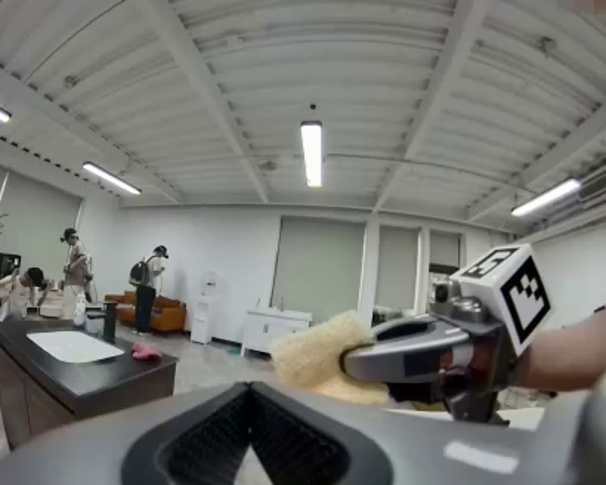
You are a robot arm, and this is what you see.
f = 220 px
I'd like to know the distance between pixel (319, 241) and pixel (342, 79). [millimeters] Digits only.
2702
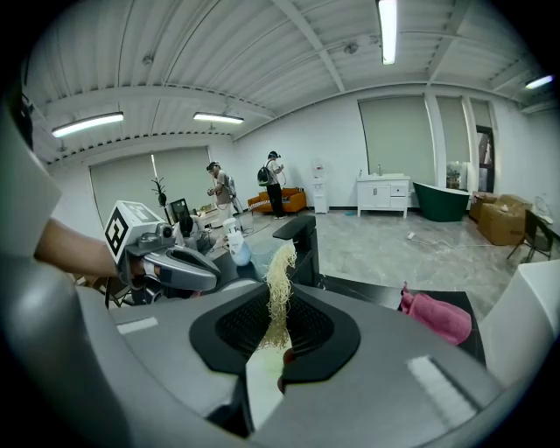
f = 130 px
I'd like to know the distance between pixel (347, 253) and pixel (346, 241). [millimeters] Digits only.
287
